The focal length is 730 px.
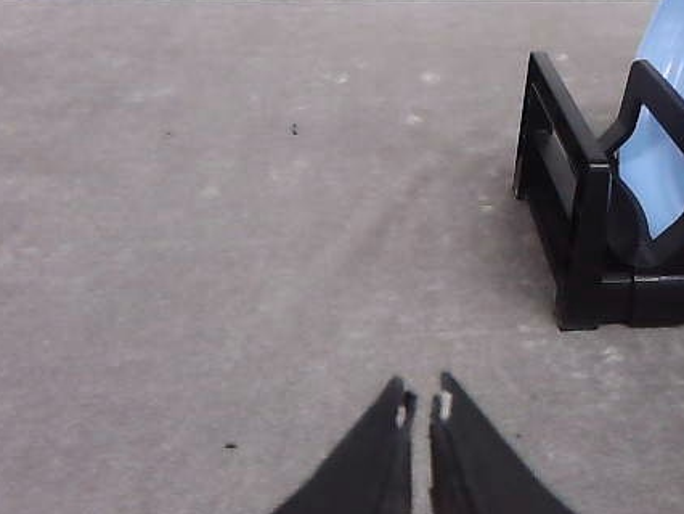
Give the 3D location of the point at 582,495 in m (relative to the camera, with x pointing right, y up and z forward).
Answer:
(0.079, -0.079, 0.238)

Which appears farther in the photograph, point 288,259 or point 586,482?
point 288,259

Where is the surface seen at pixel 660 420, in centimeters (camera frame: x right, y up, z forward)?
(11.8, -6.0, 26.2)

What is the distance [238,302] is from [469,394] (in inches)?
4.39

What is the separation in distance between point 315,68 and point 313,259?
0.817 feet

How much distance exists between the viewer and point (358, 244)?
36.0 cm

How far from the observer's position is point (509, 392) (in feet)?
0.909

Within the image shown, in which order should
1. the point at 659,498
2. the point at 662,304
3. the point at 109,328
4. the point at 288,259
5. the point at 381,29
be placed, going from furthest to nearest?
the point at 381,29, the point at 288,259, the point at 109,328, the point at 662,304, the point at 659,498

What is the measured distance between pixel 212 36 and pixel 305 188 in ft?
0.893

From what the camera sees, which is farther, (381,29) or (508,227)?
(381,29)

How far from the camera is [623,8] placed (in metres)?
0.668

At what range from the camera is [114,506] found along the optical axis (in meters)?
0.246

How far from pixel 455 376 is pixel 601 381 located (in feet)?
0.188

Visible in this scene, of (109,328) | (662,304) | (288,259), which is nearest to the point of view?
(662,304)

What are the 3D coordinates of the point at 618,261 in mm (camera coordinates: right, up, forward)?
(119, -2, 304)

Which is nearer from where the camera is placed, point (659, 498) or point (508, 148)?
point (659, 498)

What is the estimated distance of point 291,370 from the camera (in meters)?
0.292

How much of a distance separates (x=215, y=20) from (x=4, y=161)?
0.899 feet

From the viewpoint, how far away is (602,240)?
28.0 centimetres

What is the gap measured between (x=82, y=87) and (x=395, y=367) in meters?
0.353

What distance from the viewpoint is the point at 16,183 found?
41.9cm

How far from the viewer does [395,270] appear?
0.343 m

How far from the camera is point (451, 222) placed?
0.375 metres
